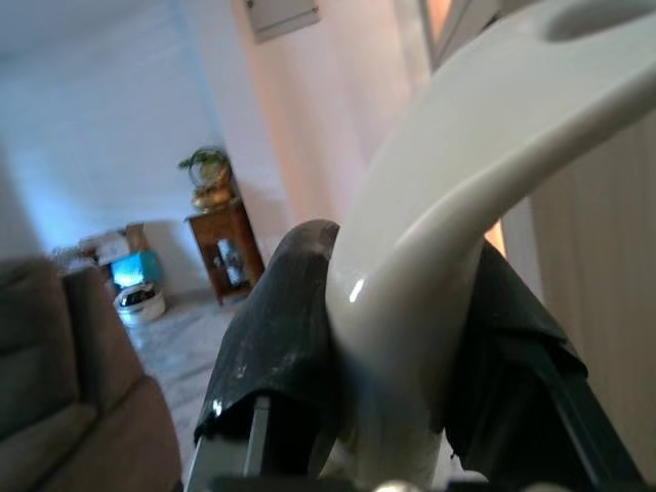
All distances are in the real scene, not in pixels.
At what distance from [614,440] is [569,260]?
2.909ft

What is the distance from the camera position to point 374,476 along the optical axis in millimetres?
71

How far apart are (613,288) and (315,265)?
95.9 cm

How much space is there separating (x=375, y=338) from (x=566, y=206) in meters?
0.87

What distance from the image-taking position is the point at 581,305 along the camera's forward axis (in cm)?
85.1

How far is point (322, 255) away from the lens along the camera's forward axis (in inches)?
2.71

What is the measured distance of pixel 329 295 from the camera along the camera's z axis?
0.198ft

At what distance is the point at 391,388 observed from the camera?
6.0cm

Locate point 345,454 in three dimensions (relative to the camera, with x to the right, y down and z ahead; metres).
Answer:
(0.003, 0.036, 0.068)

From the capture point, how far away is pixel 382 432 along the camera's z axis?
0.07 metres

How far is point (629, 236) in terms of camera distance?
793mm

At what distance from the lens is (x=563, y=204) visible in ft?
2.61

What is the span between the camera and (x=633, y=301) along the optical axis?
829 mm

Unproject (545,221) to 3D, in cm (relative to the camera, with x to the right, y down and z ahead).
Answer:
(42.7, -3.4, 81.1)

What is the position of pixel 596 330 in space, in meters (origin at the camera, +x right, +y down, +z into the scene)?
(0.560, 0.191, 0.862)

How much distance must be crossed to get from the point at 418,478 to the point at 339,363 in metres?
0.03

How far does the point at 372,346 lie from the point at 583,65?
0.147 feet
